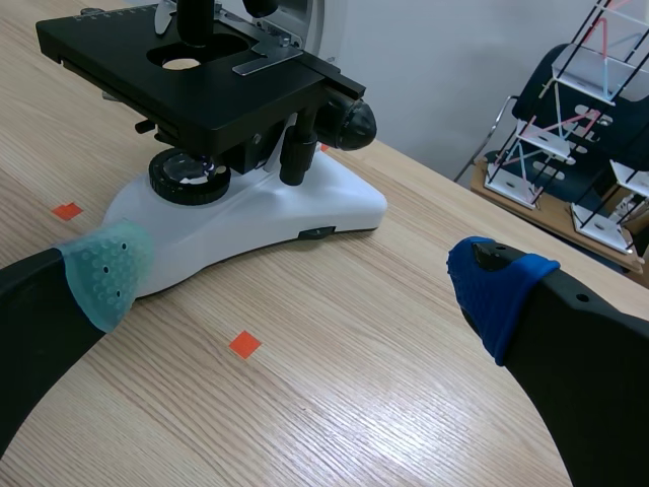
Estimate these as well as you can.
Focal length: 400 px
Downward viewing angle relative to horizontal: 45°
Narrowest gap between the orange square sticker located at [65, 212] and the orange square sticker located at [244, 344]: 19.5 cm
